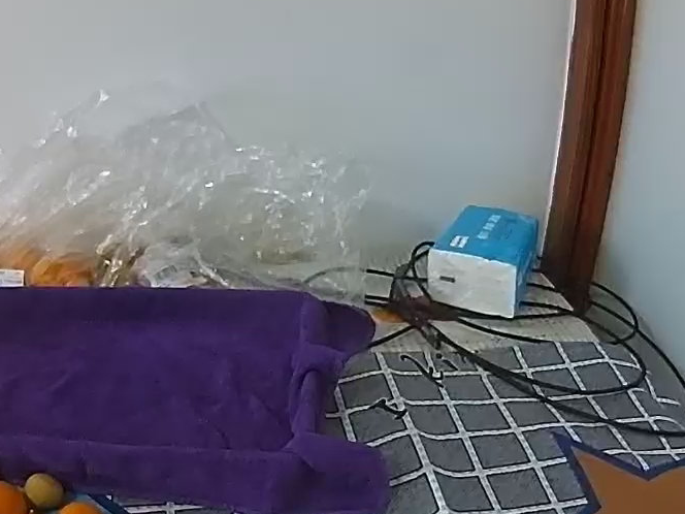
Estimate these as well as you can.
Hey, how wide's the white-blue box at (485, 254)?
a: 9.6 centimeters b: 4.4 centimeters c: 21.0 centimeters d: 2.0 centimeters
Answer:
a
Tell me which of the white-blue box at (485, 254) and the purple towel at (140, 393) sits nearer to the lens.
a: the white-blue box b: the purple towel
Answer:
b
